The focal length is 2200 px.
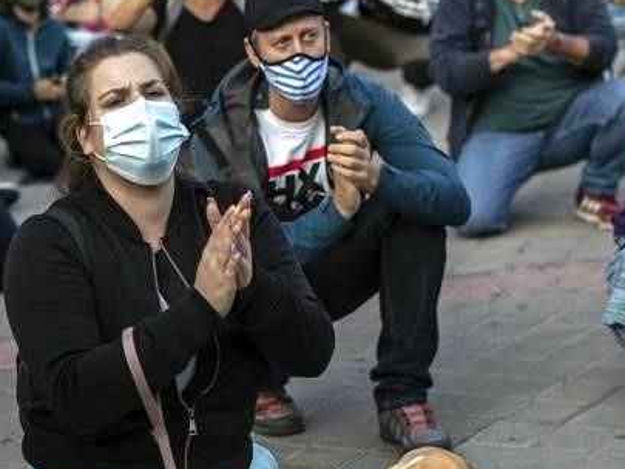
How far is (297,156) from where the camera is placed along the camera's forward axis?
6.21 meters

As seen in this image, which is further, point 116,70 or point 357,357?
point 357,357

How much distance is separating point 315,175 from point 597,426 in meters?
1.09

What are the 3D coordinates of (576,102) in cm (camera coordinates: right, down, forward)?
(106, -53, 896)

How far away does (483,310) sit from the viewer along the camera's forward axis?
309 inches

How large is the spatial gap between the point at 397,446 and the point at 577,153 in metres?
2.98

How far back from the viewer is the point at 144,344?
429 centimetres

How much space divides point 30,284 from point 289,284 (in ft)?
1.85

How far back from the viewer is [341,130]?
589 cm

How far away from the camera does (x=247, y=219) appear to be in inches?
175

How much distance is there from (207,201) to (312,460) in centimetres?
173

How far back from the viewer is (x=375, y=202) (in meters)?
6.29

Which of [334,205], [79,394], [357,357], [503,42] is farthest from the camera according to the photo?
[503,42]

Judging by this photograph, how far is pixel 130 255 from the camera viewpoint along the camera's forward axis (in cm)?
462

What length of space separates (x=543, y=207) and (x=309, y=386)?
2.68m

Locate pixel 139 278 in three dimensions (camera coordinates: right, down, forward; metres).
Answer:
(-0.36, 0.09, 4.59)

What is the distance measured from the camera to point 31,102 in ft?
35.3

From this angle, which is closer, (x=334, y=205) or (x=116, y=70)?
(x=116, y=70)

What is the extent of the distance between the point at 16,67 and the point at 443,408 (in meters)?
4.78

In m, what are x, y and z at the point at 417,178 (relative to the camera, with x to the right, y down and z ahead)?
(0.29, -0.15, 6.07)

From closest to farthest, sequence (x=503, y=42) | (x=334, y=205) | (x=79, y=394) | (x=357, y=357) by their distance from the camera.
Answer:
(x=79, y=394) < (x=334, y=205) < (x=357, y=357) < (x=503, y=42)

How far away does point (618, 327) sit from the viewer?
6362 mm

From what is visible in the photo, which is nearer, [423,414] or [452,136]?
[423,414]
